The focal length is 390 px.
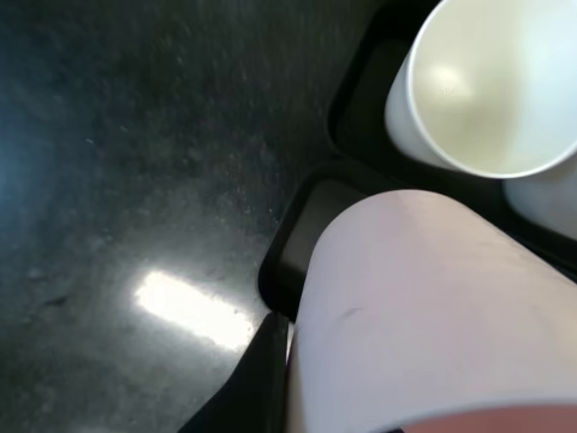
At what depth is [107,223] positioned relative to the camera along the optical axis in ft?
0.764

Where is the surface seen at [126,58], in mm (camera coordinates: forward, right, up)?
(226, -96, 94)

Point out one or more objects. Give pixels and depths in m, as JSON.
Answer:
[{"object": "cream-white cup", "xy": [499, 84], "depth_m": 0.164}]

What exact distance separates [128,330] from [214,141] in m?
0.128

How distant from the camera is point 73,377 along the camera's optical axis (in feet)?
0.782

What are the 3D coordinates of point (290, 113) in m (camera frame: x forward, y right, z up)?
(0.230, 0.001, 0.060)

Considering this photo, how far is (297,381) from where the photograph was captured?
7.0 cm

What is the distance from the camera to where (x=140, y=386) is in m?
0.240

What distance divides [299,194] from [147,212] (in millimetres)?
93

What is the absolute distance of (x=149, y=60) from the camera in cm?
22.7

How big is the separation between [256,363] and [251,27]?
0.675 ft

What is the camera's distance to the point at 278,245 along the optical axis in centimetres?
23.4

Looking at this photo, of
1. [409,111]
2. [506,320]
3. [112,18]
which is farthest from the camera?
[112,18]

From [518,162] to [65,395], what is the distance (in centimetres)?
27.9

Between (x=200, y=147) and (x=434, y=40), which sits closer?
(x=434, y=40)

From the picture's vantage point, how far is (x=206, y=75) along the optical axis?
0.747 ft

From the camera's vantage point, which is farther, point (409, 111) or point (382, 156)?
point (382, 156)

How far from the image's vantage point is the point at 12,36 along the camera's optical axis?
225 millimetres
